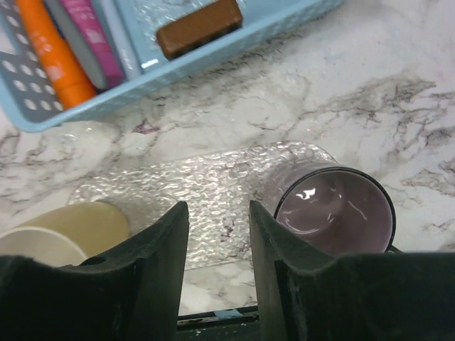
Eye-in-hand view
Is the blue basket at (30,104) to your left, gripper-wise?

Yes.

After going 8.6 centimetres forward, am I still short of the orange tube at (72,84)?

Yes.

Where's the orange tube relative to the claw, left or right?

Left.

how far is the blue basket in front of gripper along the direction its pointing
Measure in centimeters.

8.7 centimetres.

